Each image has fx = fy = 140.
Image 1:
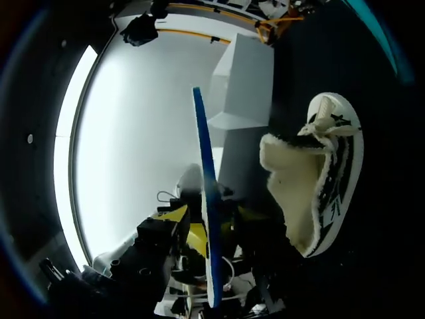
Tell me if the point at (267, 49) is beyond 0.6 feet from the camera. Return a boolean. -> True
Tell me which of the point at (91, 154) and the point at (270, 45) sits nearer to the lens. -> The point at (270, 45).
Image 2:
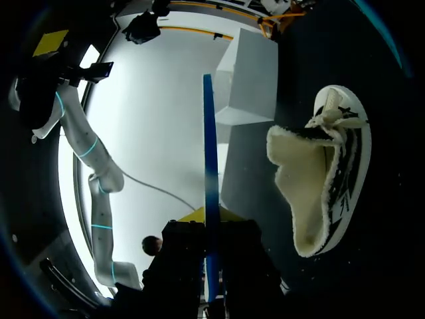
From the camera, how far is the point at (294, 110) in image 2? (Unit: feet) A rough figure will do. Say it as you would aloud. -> One foot.
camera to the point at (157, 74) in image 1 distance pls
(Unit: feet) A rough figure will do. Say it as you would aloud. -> Five feet.
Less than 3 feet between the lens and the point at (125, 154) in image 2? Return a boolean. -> False
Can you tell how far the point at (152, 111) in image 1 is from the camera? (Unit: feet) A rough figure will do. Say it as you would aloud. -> Five feet.
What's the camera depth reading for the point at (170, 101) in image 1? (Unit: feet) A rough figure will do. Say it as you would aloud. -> Five feet.
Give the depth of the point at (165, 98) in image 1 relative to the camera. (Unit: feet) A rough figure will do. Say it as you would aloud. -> Five feet.
